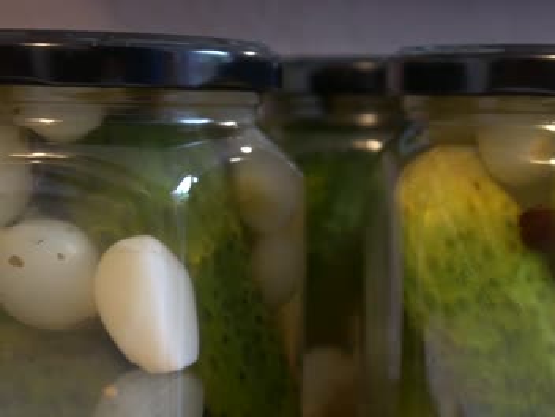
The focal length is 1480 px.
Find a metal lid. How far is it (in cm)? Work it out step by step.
Position in the image: (335, 75)
Opposite edges: (284, 75), (385, 76)
Apparent size = sqrt((385 - 284)**2 + (76 - 75)**2) = 101 px
Real size ~ 2.9 cm
Distance from the camera = focal length * real size / apparent size = 1480 * 2.9 / 101 = 42.5 cm
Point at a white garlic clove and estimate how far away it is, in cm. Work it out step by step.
Position in the image: (147, 304)
Opposite edges: (122, 240), (174, 370)
Apparent size = sqrt((174 - 122)**2 + (370 - 240)**2) = 140 px
Real size ~ 3.0 cm
Distance from the camera = focal length * real size / apparent size = 1480 * 3.0 / 140 = 31.7 cm
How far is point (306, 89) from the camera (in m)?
0.434
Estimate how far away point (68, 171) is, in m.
0.319
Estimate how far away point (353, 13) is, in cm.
46.4
